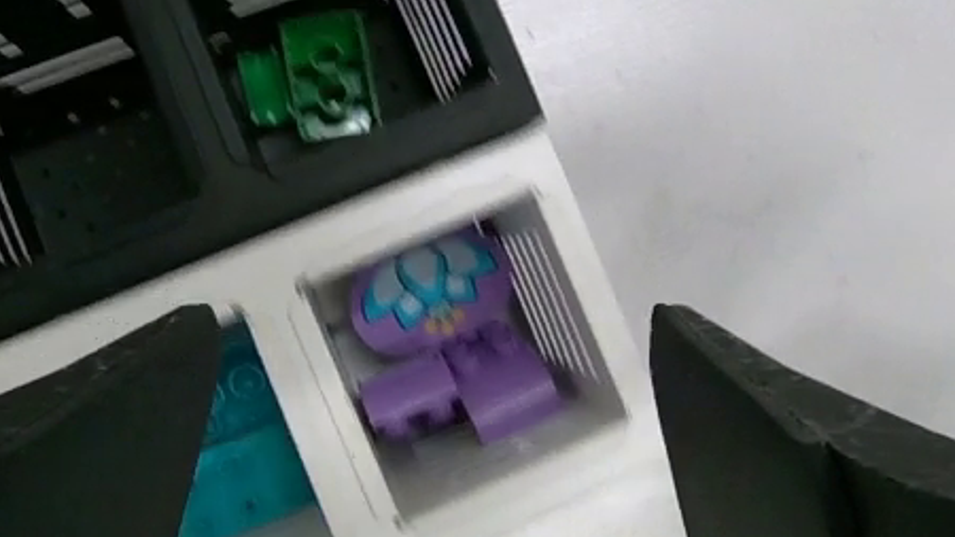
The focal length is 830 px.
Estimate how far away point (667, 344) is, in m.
0.14
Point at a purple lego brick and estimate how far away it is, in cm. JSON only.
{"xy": [408, 400], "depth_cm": 28.2}
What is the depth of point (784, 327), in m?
0.39
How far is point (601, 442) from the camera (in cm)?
24.6
